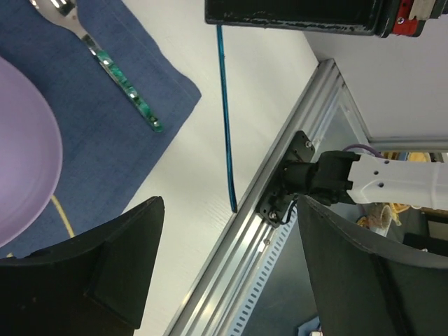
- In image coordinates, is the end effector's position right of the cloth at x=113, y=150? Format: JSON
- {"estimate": true}
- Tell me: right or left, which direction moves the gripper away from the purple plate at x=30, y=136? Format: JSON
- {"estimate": "right"}
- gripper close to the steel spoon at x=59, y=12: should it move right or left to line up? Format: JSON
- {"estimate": "left"}
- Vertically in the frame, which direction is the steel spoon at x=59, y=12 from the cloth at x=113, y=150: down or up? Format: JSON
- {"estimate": "up"}
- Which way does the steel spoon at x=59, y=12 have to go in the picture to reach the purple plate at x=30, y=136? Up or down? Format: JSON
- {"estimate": "down"}
